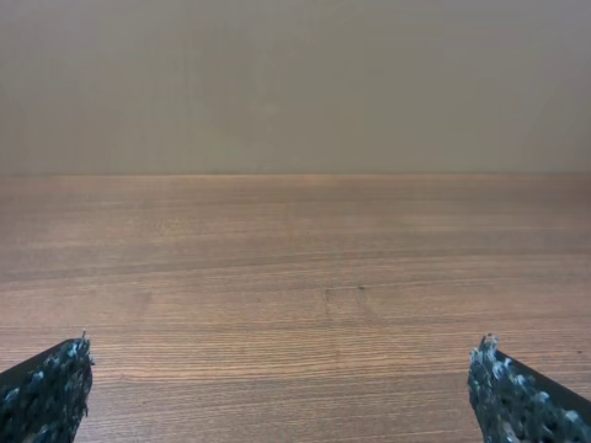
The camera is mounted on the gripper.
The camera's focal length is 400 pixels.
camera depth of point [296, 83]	56.8 cm
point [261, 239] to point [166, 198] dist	16.5 cm
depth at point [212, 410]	27.0 cm
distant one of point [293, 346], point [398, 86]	Point [398, 86]
